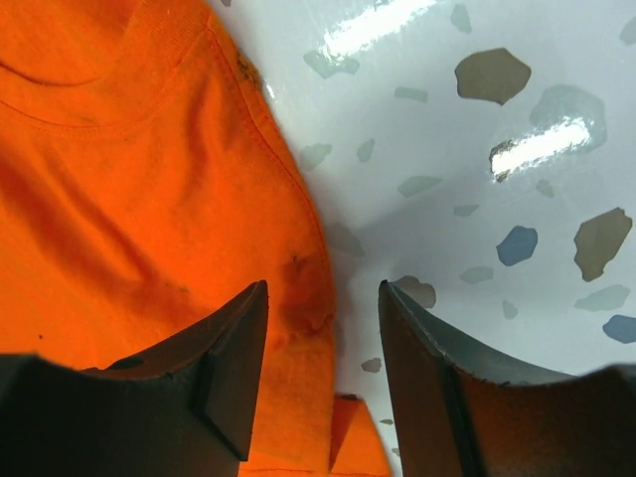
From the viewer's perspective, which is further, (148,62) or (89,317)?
(89,317)

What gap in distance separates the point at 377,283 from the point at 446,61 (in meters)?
0.083

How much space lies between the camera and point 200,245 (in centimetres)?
16.6

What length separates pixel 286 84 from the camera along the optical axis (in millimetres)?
134

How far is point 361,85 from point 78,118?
4.52 inches

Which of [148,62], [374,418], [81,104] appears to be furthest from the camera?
[374,418]

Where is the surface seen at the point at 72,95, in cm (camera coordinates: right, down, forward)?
(-10.0, -5.9, 15.2)

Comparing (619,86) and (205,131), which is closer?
(619,86)

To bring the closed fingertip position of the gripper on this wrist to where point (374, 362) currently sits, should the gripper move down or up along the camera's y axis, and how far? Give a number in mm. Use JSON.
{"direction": "down", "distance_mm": 34}

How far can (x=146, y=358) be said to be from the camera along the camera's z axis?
0.077 meters

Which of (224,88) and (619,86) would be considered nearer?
(619,86)

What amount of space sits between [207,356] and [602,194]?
0.127 meters

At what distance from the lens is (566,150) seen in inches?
4.77

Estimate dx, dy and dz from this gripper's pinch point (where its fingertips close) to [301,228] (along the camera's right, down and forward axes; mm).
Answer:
(-8, -24, 3)

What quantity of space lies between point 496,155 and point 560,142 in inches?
0.75

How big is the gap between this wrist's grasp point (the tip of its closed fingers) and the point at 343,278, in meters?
0.014

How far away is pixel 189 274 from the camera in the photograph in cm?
17.5

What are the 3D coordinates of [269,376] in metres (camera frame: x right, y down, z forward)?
(-0.023, 0.055, 0.162)

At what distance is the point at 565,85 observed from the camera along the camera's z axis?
0.114 m

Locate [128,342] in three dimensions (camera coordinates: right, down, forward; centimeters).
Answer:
(-9.6, 4.8, 18.9)

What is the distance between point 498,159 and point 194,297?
5.48 inches

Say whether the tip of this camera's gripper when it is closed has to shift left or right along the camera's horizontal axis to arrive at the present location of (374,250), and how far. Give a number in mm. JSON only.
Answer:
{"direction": "right", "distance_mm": 20}

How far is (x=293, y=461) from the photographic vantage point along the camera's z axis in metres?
0.162

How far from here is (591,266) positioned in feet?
0.439

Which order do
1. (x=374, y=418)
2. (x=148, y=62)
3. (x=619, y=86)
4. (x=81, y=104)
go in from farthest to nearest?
(x=374, y=418), (x=81, y=104), (x=148, y=62), (x=619, y=86)

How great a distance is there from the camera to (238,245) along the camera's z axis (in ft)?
0.533

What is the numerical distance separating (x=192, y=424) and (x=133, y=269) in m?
0.133
